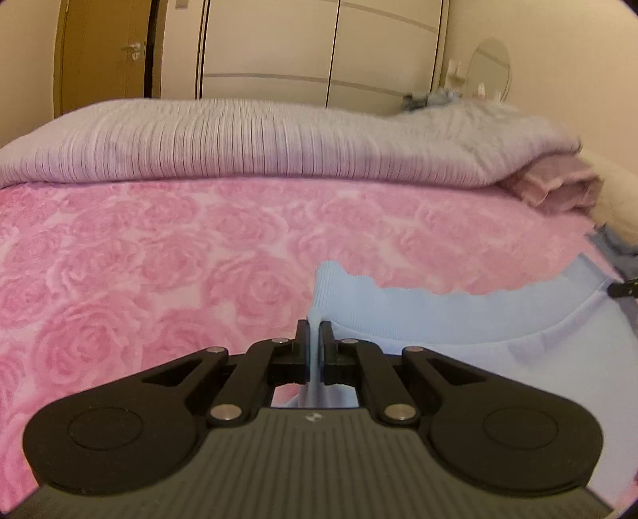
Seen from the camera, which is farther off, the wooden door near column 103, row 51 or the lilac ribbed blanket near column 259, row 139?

Of the wooden door near column 103, row 51 and the lilac ribbed blanket near column 259, row 139, the one with the larger depth is the wooden door.

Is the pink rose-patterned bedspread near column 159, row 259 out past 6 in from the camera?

Yes

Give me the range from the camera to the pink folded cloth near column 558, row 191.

The distance from the camera to the pink folded cloth near column 558, row 191 is 27.9 in.

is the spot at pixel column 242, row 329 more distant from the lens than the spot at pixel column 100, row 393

Yes

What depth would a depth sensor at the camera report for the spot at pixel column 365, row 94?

The camera sees the spot at pixel column 365, row 94 at a depth of 69.2 in.

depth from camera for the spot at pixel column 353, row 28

Judging by eye, the spot at pixel column 353, row 28 is 58.9 in from the camera.

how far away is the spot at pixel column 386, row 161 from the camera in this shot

Looking through the camera, the spot at pixel column 386, row 161 is about 24.4 in away.

